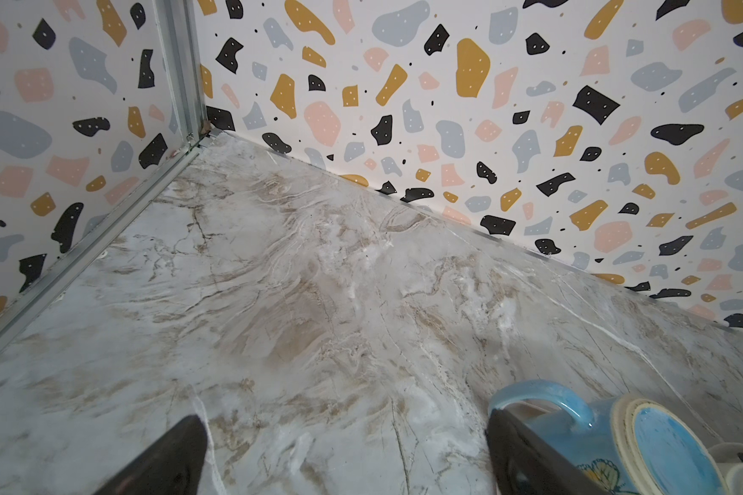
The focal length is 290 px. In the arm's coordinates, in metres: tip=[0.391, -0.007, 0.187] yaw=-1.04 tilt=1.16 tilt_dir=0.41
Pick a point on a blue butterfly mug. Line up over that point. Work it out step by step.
Blue butterfly mug: pixel (652, 442)
Where the gripper would land: (291, 477)
Gap right in the picture: about 0.235 m
Gap up in the picture: about 0.013 m
Picture right, in the arm's axes = (cos(yaw), sin(yaw)) = (cos(-1.04), sin(-1.04)) = (0.506, -0.862)
Picture up, in the arm's axes = (-sin(yaw), cos(yaw)) = (0.862, 0.506)
Move = gap right * picture right + gap up * picture up = 0.235 * (0.506, -0.862) + 0.013 * (0.862, 0.506) = (0.130, -0.196) m
Goal = tip + move = (0.391, -0.007) + (0.130, -0.196) = (0.521, -0.203) m
Length of the move = sqrt(0.130^2 + (-0.196)^2) = 0.235 m
Lined up before moving (within 0.02 m)? 0.235 >= 0.02, so no
